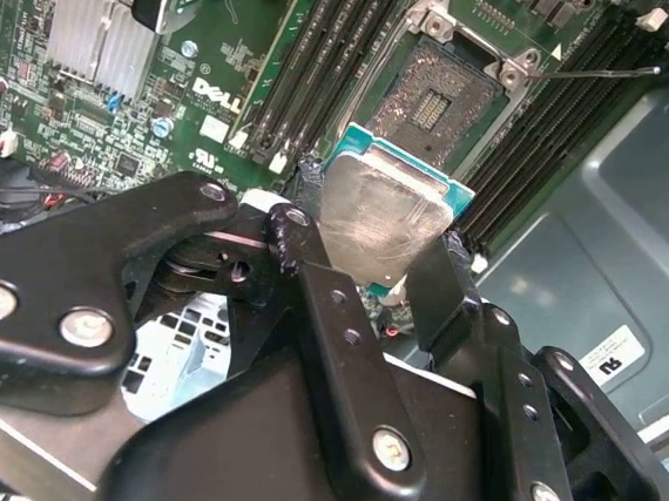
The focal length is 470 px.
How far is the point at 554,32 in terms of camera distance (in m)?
0.221

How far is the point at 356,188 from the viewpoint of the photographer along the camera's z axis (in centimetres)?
13.9

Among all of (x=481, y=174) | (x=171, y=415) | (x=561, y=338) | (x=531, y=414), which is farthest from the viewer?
(x=481, y=174)

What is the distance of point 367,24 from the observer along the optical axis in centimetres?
22.1

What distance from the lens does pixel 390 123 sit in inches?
9.67

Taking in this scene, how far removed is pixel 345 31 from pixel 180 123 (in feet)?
0.332

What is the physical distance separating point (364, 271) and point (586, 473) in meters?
0.086

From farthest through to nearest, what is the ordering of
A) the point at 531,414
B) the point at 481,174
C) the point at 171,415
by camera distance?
the point at 481,174, the point at 531,414, the point at 171,415

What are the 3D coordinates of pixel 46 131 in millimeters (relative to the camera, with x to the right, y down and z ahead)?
(-160, -66, 258)

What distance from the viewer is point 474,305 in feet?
0.400

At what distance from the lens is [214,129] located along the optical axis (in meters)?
0.255

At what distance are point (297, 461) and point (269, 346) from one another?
0.034m

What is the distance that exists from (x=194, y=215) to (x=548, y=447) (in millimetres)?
78

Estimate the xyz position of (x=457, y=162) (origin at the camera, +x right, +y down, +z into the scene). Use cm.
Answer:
(6.9, -4.9, 26.0)

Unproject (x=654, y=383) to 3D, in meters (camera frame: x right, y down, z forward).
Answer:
(0.119, 0.049, 0.170)

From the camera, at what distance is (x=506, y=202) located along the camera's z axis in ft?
0.898

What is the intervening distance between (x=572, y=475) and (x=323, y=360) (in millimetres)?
64

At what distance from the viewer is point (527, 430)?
7.9cm

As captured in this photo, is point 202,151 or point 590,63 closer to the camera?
point 590,63

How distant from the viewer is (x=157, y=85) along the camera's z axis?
0.790ft

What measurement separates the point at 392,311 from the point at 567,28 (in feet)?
0.645

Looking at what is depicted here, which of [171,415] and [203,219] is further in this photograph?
[203,219]

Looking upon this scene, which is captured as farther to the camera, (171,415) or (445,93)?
(445,93)
